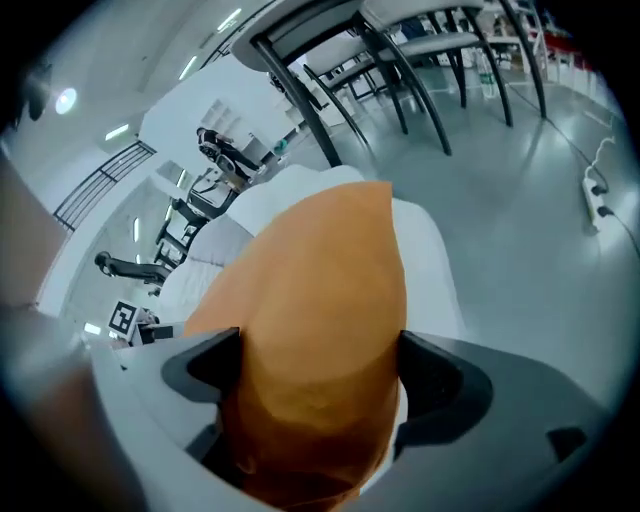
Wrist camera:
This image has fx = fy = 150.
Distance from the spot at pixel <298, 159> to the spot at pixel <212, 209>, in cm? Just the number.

271.4

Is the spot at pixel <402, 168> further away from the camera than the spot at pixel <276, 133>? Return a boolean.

false

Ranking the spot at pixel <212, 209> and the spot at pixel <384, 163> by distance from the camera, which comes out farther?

spot at pixel <212, 209>

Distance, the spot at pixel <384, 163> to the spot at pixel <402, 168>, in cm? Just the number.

12.0

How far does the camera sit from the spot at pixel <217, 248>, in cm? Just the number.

55.5

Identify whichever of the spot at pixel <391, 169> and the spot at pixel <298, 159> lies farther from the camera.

spot at pixel <298, 159>

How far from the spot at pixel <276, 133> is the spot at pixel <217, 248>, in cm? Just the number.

388.9

